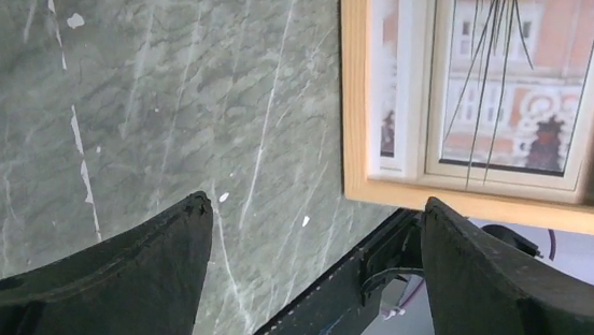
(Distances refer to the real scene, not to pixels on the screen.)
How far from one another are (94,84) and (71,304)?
0.17m

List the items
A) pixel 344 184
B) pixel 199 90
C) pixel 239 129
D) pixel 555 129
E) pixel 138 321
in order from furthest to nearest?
pixel 344 184
pixel 555 129
pixel 239 129
pixel 199 90
pixel 138 321

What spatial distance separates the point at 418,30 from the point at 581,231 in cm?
21.2

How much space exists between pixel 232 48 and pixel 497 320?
0.23 metres

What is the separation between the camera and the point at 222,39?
0.27m

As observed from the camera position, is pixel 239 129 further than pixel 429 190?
No

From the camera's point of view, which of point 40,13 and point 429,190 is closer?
point 40,13

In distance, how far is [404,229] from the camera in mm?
555

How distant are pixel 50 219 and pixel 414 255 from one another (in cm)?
43.4

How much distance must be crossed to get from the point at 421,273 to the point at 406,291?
8.5cm

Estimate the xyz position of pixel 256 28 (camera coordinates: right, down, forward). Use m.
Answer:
(-0.025, -0.087, 0.289)

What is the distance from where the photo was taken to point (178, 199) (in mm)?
279

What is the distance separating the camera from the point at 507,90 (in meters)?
0.34

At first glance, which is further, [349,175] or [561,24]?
[349,175]

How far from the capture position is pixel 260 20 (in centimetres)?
29.0

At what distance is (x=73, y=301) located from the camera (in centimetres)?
7.3

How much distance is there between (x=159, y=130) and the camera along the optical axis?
0.25m

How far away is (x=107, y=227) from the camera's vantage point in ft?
0.81

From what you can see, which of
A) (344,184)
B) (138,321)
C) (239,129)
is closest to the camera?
(138,321)

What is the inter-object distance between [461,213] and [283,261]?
0.525ft

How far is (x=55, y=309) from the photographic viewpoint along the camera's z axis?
0.07m

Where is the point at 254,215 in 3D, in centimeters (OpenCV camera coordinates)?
(-3.0, 3.4, 34.0)

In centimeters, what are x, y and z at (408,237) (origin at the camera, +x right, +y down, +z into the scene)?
(13.6, 8.5, 55.8)
